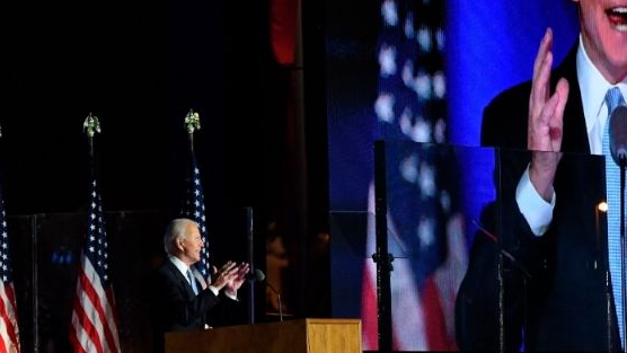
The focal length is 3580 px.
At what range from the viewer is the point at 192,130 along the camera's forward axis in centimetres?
1926

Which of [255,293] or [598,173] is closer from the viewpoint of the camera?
[598,173]

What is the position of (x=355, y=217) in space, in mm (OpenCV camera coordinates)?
(228, 219, 19300)

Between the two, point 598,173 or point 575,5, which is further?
point 575,5

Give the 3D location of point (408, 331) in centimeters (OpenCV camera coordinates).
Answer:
(41, 66, 1539)

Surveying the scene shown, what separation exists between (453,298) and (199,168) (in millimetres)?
4935

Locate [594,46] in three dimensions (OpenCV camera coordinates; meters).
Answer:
(1.71, -0.79, 21.76)

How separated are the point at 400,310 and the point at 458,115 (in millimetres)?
5273

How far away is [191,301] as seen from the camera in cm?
1741

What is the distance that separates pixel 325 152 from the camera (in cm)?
1950

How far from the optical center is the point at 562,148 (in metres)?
21.4

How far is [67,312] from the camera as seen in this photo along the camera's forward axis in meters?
18.6

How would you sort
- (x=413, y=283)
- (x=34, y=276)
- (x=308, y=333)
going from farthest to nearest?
(x=34, y=276)
(x=413, y=283)
(x=308, y=333)

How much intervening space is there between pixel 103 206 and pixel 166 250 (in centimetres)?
319

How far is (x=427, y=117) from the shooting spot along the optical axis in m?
20.1

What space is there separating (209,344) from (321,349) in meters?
1.17

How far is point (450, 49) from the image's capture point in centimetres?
2045

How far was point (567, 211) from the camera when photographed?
16.6m

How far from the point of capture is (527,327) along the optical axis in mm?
16016

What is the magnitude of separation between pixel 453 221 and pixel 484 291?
337 mm

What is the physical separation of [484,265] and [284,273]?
407 centimetres

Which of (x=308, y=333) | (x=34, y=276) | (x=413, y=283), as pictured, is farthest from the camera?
(x=34, y=276)

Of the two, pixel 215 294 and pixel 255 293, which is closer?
pixel 215 294
